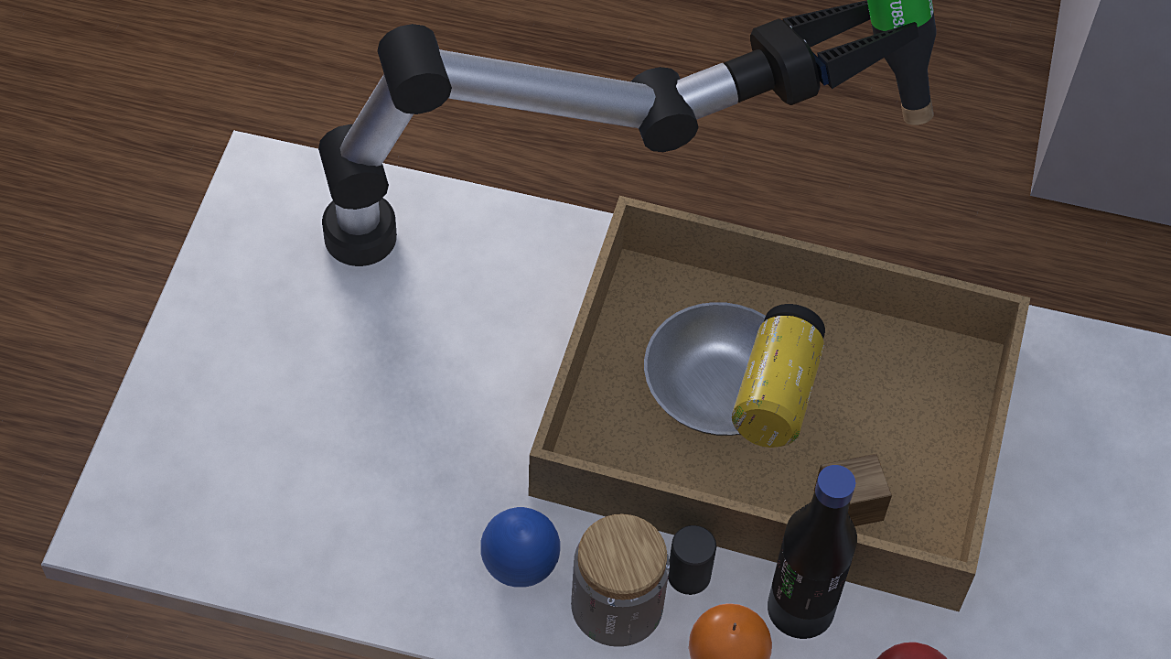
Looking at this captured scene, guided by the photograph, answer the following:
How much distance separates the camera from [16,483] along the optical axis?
2765mm

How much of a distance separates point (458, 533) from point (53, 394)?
1.208 metres

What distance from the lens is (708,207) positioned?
10.052ft

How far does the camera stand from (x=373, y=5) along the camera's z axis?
10.712 feet

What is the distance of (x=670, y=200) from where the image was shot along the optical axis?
10.066 feet

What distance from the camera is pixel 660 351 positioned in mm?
1905

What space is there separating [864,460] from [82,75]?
177.9cm

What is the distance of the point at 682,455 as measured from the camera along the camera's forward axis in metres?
1.870

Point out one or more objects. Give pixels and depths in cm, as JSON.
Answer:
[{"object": "bowl", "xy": [702, 363], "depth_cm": 192.1}, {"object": "jar", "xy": [779, 376], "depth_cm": 179.2}]

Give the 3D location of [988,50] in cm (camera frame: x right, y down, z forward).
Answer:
(65.0, -44.9, 325.5)

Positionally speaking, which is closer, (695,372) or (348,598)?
(348,598)

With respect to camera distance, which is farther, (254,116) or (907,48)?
(254,116)

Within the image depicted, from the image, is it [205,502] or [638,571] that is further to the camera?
[205,502]

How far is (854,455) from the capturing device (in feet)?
6.154

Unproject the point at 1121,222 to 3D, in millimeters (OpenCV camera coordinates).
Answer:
(816, -162, 3074)

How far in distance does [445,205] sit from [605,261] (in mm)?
209

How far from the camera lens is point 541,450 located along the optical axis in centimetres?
178.4

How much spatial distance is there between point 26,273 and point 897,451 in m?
1.558
